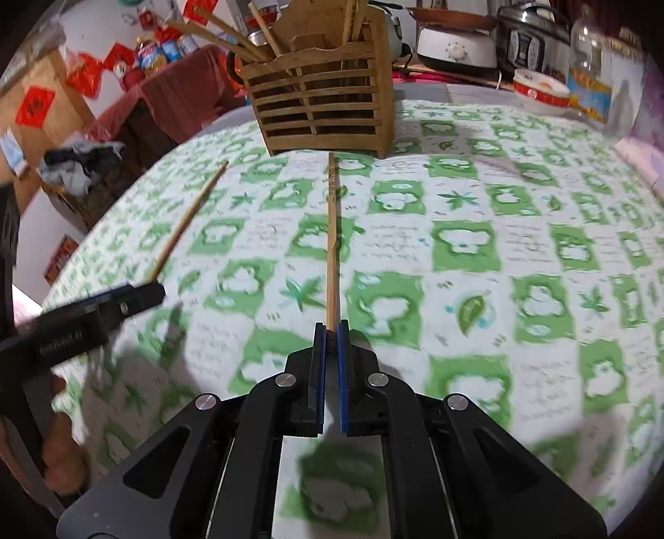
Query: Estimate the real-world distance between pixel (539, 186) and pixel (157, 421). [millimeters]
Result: 332 mm
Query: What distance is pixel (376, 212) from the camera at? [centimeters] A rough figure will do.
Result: 18 cm
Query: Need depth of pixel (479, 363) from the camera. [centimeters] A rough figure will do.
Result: 10 cm
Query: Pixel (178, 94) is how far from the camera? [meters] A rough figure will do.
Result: 1.12 m
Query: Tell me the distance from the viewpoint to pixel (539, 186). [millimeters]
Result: 162 mm
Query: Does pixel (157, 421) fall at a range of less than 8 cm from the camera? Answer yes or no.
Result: no
